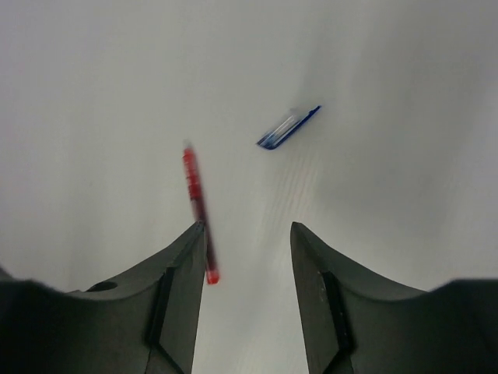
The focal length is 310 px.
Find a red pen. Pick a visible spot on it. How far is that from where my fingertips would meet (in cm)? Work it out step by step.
Where the fingertips would meet: at (248, 230), depth: about 14.9 cm
Red pen: at (189, 156), depth: about 25.3 cm
Ahead = object depth - fingertip depth = 25.3 - 14.9 = 10.4 cm
Right of the fingertips: about -5.0 cm
Down from the fingertips: about -4.8 cm
Distance = sqrt(ahead^2 + right^2 + down^2) = sqrt(10.4^2 + (-5.0)^2 + (-4.8)^2) = 12.5 cm
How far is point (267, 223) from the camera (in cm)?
23.0
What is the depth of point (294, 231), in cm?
13.8
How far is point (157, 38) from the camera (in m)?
0.259
